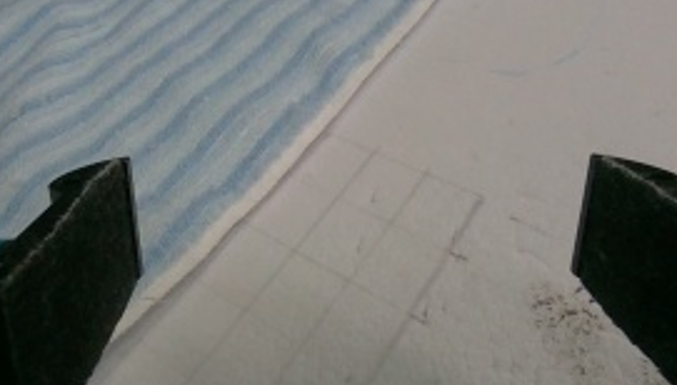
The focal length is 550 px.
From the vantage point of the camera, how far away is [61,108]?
21.1 centimetres

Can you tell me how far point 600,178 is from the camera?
0.096 meters

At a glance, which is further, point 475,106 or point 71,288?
point 475,106

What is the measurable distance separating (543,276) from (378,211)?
0.051 meters

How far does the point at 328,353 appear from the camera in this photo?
14.6 cm

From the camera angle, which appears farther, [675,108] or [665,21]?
[665,21]

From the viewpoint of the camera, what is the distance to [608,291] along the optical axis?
0.313ft

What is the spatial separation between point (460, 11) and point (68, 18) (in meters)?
0.191

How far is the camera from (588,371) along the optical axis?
0.461 ft

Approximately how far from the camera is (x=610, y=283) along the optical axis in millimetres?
95

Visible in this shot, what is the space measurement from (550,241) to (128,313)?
124 millimetres

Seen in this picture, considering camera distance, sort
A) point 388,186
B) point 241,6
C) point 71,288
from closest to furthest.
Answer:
point 71,288
point 388,186
point 241,6

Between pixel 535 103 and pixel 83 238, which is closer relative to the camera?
pixel 83 238

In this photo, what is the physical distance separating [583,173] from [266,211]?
0.339 feet

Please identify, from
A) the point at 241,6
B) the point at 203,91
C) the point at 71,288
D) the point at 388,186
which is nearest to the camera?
the point at 71,288

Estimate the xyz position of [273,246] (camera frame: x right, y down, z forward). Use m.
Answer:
(-0.020, 0.016, 0.168)

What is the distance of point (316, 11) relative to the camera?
0.825ft

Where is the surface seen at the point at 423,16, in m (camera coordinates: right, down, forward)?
(0.038, -0.079, 0.244)

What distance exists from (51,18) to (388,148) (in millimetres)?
189

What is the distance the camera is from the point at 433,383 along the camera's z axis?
0.459 feet

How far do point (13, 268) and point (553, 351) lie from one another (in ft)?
0.418

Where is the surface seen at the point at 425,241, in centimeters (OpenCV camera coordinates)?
(2.6, 1.4, 16.7)

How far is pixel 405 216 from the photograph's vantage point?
0.173 meters
